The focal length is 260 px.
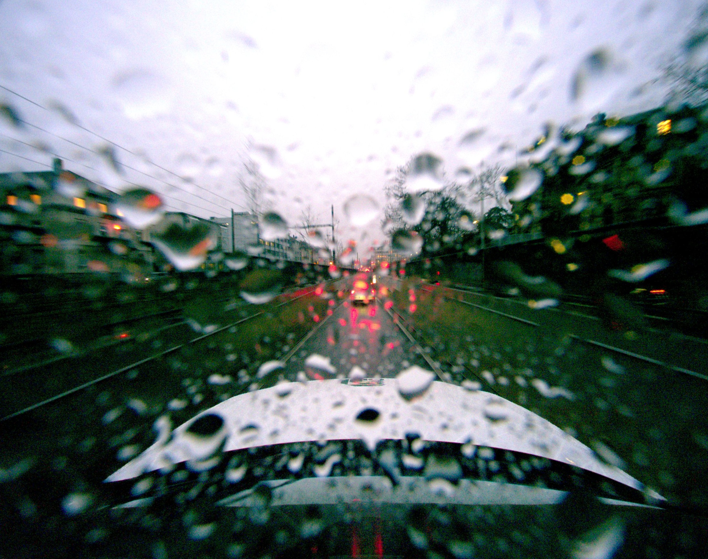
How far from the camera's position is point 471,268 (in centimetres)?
676

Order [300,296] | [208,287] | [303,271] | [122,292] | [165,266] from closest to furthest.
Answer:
[122,292]
[165,266]
[208,287]
[300,296]
[303,271]

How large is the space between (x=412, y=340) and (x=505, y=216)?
3665cm

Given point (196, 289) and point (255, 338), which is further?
point (255, 338)

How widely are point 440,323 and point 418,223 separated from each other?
35.6m

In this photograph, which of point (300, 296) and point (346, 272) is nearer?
point (300, 296)

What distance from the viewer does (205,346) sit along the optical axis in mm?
3832

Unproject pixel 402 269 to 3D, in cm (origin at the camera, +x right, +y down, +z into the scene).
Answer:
(314, -58, 1907)

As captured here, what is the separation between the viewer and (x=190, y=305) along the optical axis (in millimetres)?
3850

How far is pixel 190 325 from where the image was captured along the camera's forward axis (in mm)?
3575

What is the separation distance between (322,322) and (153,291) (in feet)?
21.6

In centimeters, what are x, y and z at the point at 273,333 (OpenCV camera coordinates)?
(-216, 138, 671)

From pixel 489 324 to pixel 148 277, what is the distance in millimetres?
5683

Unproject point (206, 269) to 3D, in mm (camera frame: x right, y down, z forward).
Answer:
(-2453, -136, 4247)

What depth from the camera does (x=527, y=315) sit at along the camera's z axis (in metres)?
4.13

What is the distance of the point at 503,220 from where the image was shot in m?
36.9

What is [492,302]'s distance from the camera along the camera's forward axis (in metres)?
5.27

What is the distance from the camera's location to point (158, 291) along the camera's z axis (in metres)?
3.31

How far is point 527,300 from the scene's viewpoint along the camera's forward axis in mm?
4225

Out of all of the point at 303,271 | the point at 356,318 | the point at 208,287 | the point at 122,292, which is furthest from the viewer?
the point at 356,318

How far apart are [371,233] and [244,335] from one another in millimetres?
55039

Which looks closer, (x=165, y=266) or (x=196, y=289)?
(x=165, y=266)

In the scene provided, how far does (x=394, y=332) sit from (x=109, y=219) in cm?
4919
